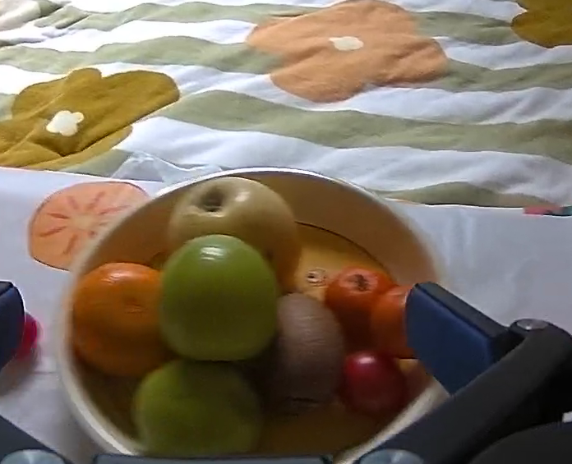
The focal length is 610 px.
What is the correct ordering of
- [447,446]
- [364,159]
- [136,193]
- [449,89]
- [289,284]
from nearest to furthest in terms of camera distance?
[447,446], [289,284], [136,193], [364,159], [449,89]

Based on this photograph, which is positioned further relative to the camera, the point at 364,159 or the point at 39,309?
the point at 364,159

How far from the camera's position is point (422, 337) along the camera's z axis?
5.02 inches

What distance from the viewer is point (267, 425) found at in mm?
264

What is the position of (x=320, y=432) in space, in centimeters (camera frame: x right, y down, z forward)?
(1.8, 9.2, 27.2)

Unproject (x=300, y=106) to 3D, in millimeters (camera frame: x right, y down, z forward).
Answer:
(19, -160, 773)

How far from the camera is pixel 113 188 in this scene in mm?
414

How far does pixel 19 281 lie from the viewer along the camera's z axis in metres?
0.356

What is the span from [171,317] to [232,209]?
0.227 feet

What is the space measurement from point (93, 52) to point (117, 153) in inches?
11.98

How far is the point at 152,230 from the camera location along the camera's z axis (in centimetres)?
35.5

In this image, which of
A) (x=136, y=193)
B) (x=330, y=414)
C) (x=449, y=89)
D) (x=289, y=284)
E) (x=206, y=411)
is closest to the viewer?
(x=206, y=411)

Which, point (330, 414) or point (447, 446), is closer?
point (447, 446)

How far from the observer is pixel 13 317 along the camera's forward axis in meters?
0.118

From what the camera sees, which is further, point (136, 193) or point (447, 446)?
point (136, 193)

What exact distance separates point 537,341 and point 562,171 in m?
0.630

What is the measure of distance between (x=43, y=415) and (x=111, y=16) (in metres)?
0.856

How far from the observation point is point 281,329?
0.271 metres

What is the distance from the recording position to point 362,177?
678mm

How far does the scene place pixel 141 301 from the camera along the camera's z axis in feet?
0.928

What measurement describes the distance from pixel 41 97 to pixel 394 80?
50.7 cm

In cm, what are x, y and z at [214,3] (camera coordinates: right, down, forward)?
(-11.7, -38.3, 97.5)

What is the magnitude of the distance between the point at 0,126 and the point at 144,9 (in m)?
0.344
